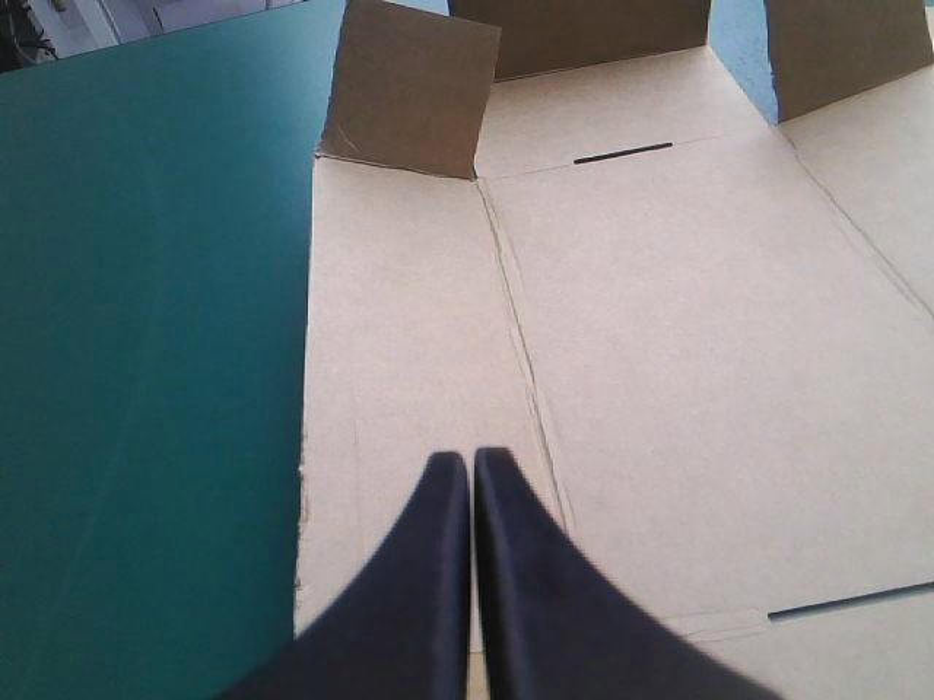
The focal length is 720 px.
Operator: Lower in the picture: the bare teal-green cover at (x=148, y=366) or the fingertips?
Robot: the fingertips
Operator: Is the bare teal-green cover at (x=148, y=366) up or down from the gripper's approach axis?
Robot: down
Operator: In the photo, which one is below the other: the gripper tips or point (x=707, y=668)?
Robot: point (x=707, y=668)
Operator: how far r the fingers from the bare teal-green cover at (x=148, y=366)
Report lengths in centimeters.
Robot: 29.5cm
